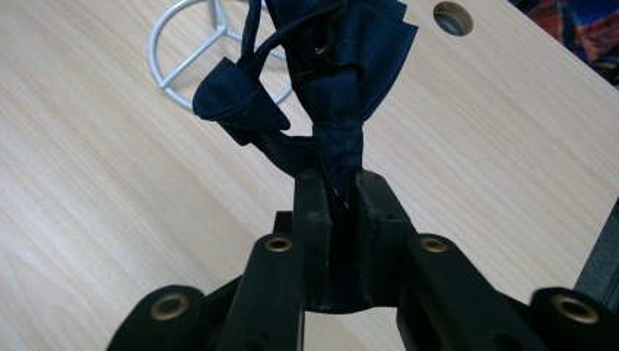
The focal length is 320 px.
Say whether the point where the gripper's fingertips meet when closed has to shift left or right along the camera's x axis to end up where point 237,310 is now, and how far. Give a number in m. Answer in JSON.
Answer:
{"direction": "left", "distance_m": 0.021}

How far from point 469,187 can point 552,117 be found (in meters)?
0.145

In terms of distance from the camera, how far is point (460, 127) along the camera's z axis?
0.317m

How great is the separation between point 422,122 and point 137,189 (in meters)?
0.261

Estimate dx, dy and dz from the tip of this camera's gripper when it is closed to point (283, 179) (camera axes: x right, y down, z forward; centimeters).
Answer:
(-3.0, -0.3, 15.5)

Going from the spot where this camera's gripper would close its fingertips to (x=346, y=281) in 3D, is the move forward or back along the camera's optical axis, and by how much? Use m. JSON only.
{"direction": "back", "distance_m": 0.019}

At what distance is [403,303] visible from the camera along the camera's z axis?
0.246 feet

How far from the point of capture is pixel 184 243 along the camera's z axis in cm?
23.9

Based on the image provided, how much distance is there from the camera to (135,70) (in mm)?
273

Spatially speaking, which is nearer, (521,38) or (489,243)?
(489,243)

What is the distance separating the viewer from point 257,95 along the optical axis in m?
0.098

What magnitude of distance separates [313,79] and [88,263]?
222 millimetres

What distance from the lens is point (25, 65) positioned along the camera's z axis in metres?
0.258

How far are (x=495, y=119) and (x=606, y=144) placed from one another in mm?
137

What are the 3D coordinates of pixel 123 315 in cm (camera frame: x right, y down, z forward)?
(-12.8, 9.7, 21.8)

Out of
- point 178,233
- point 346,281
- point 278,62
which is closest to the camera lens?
point 346,281

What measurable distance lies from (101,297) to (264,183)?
140 millimetres

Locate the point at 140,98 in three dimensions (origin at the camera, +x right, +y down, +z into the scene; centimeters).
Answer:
(-14.2, -6.5, 26.7)

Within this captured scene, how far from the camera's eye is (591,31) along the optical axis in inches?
29.13

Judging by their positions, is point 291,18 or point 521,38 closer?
point 291,18

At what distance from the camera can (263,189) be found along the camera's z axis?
0.262 metres

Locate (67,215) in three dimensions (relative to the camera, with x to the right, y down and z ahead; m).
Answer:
(-0.177, 0.030, 0.231)

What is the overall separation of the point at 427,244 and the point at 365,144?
0.738 ft

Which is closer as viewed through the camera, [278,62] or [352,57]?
[352,57]

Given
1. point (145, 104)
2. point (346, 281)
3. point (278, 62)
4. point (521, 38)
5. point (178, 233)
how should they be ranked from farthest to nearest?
point (521, 38), point (278, 62), point (145, 104), point (178, 233), point (346, 281)

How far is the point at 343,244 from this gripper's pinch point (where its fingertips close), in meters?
0.022

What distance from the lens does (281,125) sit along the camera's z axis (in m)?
0.111
